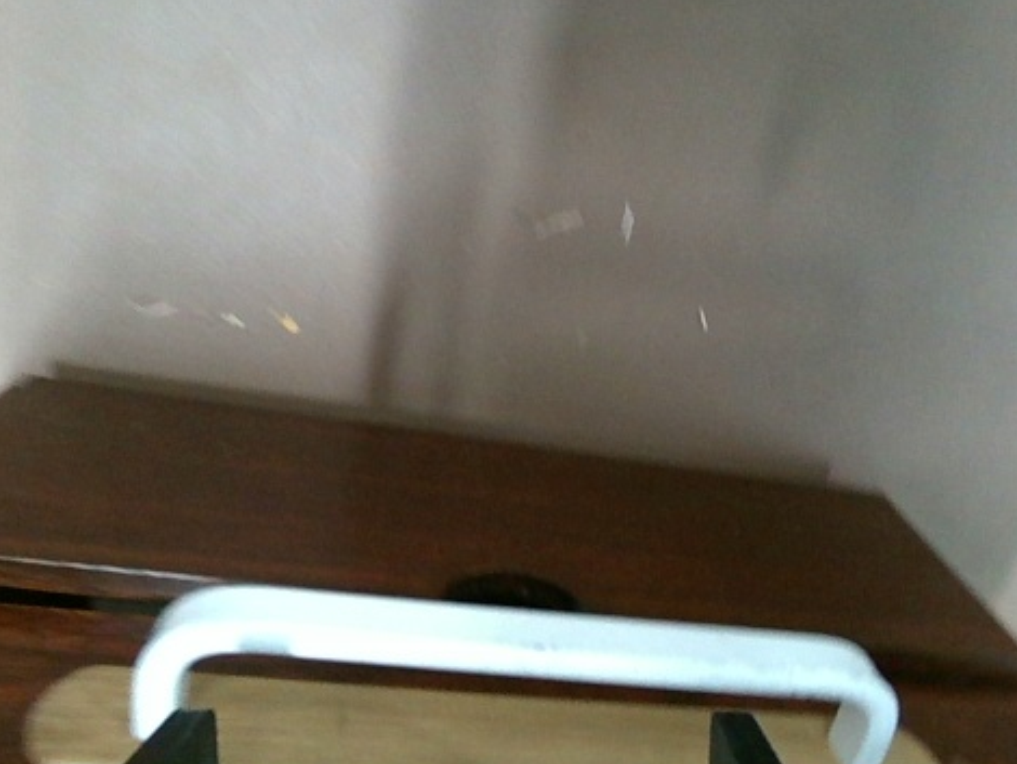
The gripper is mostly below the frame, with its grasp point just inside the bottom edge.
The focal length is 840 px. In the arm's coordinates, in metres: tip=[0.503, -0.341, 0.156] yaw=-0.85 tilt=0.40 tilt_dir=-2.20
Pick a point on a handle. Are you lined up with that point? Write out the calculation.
Handle: pixel (513, 646)
Going straight down, the gripper lands at: (445, 380)
Offset right in the image ≈ 0.011 m
Offset up in the image ≈ 0.012 m (as if seen from straight overhead; perspective puts the point's pixel below the landing spot)
Image right, in the arm's axes = (cos(yaw), sin(yaw)) = (cos(-0.85), sin(-0.85)) = (0.660, -0.751)
Image up, in the arm's axes = (-sin(yaw), cos(yaw)) = (0.751, 0.660)
Move = offset right × image right + offset up × image up = 0.011 × (0.660, -0.751) + 0.012 × (0.751, 0.660) = (0.016, 0.000) m
New position = tip + move = (0.503, -0.341) + (0.016, 0.000) = (0.519, -0.341) m
Length of the move = √(0.016² + 0.000²) = 0.016 m
Lined up (within 0.02 m)? 0.016 < 0.02, so yes
